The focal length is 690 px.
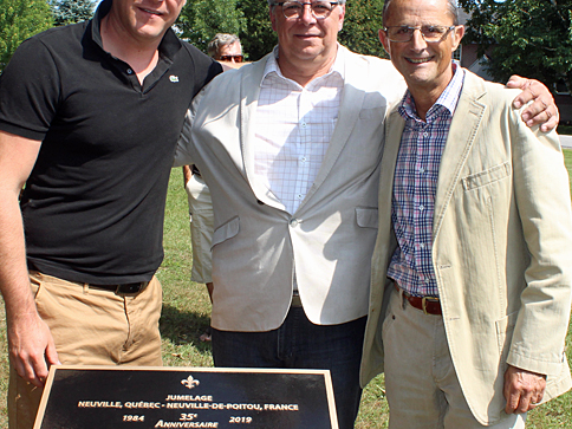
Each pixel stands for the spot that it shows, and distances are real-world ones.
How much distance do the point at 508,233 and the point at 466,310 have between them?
300 millimetres

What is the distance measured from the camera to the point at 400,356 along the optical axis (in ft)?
8.39

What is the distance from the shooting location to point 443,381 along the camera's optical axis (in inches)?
96.6

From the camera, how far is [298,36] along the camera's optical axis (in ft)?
8.43

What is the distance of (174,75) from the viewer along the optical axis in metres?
2.63

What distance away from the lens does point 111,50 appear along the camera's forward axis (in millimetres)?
2457

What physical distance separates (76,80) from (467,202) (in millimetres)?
1378

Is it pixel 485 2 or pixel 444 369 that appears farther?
pixel 485 2

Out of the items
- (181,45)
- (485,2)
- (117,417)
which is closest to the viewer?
(117,417)

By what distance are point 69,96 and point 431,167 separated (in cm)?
127

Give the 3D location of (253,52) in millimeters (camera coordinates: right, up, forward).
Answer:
(-2603, 12991, 55396)

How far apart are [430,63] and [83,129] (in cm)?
120

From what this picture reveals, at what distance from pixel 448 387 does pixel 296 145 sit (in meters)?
1.05

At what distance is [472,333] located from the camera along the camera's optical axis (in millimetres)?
2361

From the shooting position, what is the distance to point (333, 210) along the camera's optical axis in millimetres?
2588

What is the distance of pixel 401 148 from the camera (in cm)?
254

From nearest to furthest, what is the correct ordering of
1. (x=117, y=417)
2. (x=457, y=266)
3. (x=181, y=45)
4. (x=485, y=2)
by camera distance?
(x=117, y=417) → (x=457, y=266) → (x=181, y=45) → (x=485, y=2)

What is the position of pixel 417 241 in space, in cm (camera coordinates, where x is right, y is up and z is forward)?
(47, -10, 244)

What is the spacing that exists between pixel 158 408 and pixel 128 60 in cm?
124

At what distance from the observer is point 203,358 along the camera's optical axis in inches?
205

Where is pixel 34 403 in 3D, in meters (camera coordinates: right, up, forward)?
(-0.92, -0.69, 2.50)

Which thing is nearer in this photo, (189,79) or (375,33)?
(189,79)

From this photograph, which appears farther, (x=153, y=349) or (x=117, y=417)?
(x=153, y=349)
